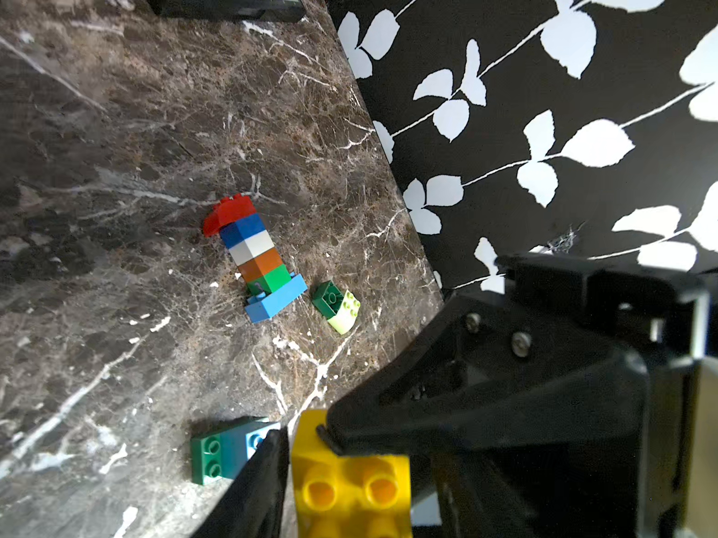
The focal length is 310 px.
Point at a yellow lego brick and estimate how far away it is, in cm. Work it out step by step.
Location: (350, 492)
Opposite edges: (292, 478), (409, 478)
Apparent size = 409 - 292 = 117 px
Physical size: about 3.1 cm
Distance from the camera = focal length * physical size / apparent size = 310 * 3.1 / 117 = 8.2 cm
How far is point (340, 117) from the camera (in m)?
0.581
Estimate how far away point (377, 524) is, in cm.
8.2
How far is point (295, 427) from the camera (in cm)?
33.3
